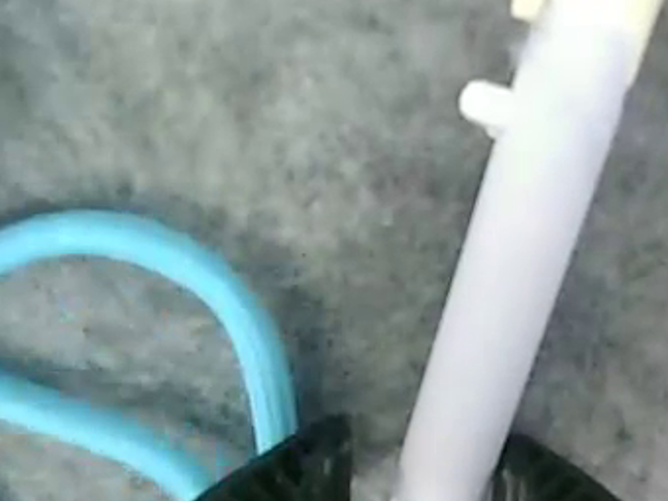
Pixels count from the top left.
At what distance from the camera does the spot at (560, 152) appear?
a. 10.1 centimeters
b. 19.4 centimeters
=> a
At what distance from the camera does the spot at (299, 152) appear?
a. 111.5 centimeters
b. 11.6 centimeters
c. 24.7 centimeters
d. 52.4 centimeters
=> b
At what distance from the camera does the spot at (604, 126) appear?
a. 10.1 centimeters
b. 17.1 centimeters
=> a
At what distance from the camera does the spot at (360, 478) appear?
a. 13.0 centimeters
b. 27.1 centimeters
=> a
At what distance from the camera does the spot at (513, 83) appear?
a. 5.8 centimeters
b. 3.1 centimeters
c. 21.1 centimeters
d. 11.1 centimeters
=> d
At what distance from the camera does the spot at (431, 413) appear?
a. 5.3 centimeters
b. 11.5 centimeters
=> b
